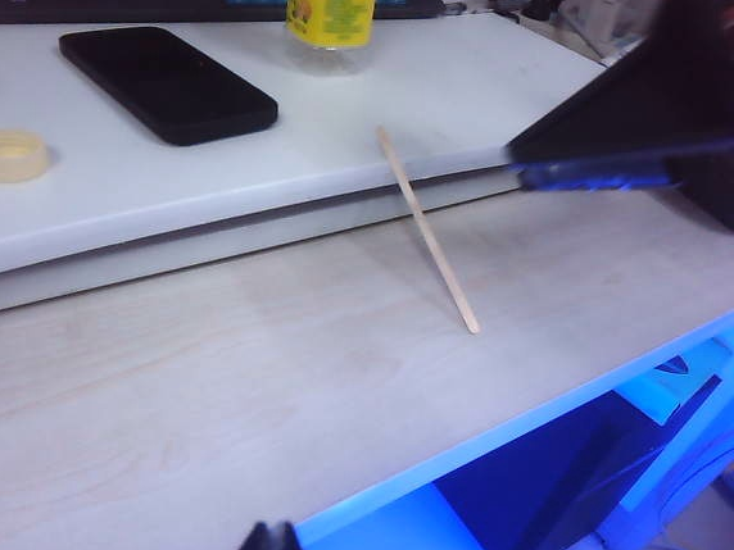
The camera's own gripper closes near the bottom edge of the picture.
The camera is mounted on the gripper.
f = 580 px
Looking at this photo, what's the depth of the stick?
About 35.2 centimeters.
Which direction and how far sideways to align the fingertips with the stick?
Right 8.6 centimeters.
